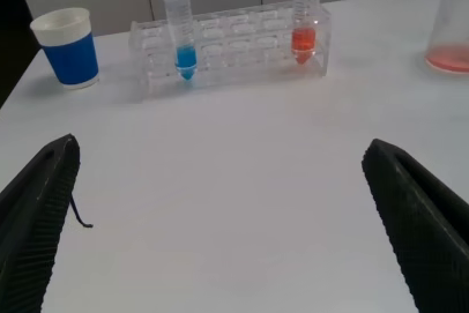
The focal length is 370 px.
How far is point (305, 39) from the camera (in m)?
0.45
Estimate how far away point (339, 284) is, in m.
0.26
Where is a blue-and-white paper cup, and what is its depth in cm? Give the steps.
Location: (60, 29)
Opposite edges: (58, 10), (70, 88)
Span in pixels = √((70 - 58)² + (88 - 10)²) = 79 px
Real span ≈ 10.5 cm
Depth = focal length × real span / span in pixels = 370 × 10.5 / 79 = 49.2 cm
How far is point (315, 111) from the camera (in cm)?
41.0
